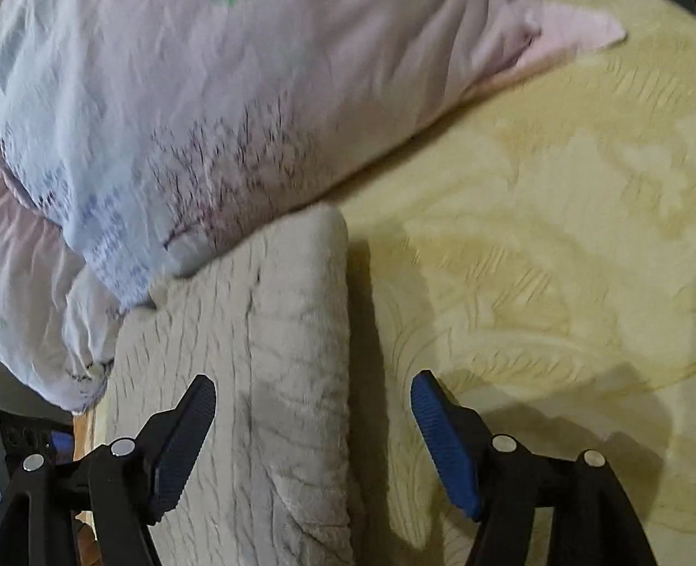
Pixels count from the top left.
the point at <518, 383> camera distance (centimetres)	10.6
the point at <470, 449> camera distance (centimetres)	7.3
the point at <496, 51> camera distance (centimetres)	13.8
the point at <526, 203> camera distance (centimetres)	12.6
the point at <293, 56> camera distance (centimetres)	12.6
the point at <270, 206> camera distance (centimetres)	19.6
